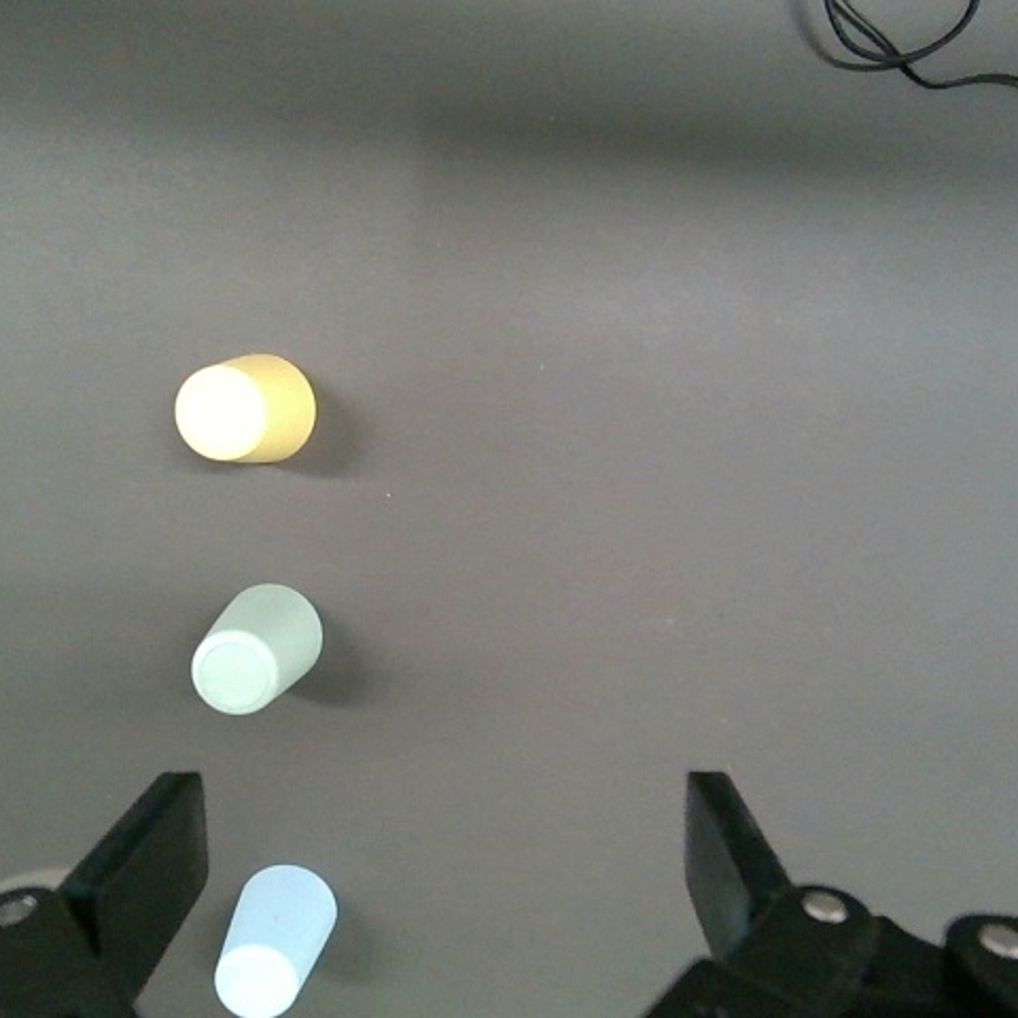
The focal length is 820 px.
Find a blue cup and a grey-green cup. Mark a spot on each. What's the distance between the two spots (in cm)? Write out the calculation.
Blue cup: pixel (274, 946), depth ≈ 55.0 cm
Grey-green cup: pixel (257, 650), depth ≈ 51.2 cm
Gap in the image plane ≈ 20.8 cm
Depth gap = 55.0 − 51.2 = 3.8 cm
Straight-line distance = √(gap in the image plane² + depth gap²) = √(20.8² + 3.8²) = 21.1 cm
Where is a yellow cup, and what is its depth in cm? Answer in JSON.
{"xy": [244, 408], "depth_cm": 49.3}
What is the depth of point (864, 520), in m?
0.58
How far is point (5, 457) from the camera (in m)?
0.59
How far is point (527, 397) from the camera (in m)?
0.57
